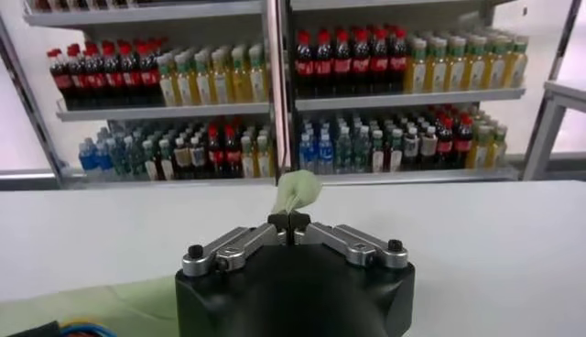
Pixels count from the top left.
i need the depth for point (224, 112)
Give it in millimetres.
1200
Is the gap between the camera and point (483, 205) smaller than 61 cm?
yes
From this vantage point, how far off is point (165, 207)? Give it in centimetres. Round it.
40
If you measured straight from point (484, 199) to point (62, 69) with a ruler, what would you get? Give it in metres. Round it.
1.48
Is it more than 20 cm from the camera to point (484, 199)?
yes
